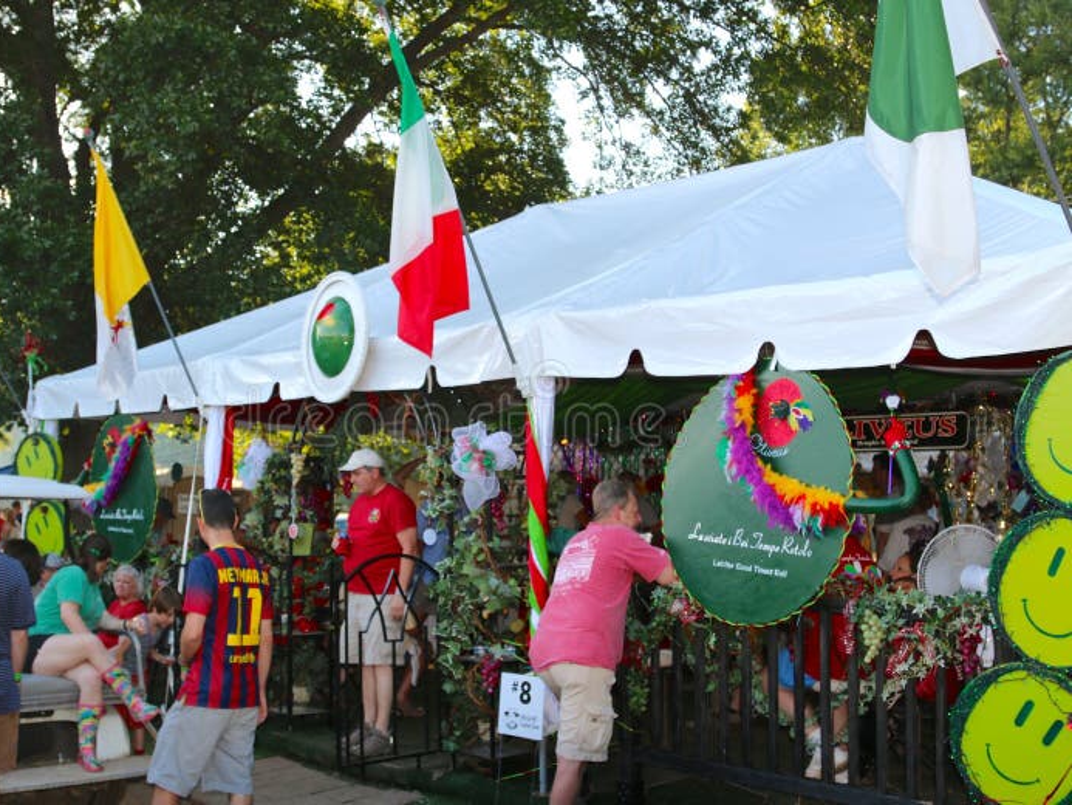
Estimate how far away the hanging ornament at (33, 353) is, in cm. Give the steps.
Edges: (27, 330), (38, 374)
True size ≈ 40.4 cm
Size in pixels = √((38 - 27)² + (374 - 330)²) = 45 px
Focal length ≈ 1200 px
Distance = focal length × true size / size in pixels = 1200 × 40.4 / 45 = 1077.3 cm
